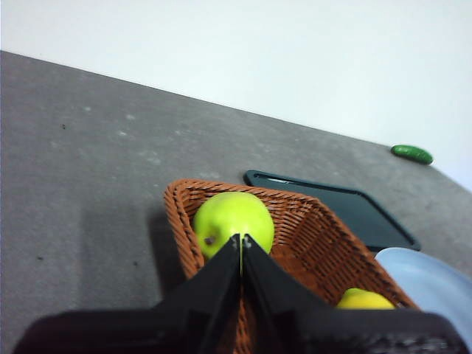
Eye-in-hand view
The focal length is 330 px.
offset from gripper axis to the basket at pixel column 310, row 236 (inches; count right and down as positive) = [+3, +5]
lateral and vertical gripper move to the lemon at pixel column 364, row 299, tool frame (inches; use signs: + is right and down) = [+4, +4]
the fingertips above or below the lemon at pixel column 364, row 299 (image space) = above
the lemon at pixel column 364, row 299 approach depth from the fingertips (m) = 0.10
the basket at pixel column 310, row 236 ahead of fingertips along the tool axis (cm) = 21
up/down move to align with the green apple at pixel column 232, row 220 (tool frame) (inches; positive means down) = +2
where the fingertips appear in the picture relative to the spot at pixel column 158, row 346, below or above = above
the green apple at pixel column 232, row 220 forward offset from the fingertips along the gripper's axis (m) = 0.12
